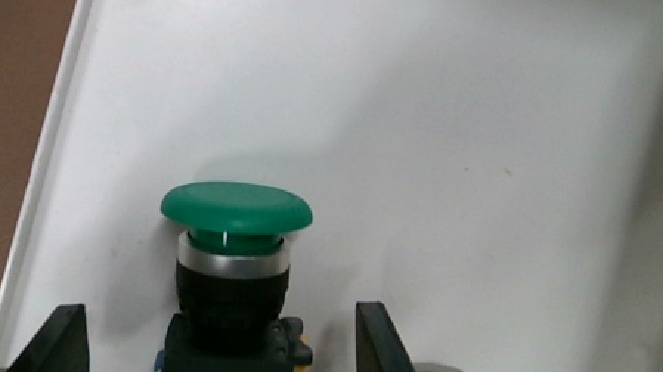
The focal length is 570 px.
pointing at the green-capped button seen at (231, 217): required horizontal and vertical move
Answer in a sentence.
In the plane normal to the approach direction, the tool must move to align with the green-capped button seen at (231, 217) by 0.4 centimetres right and 4.0 centimetres up.
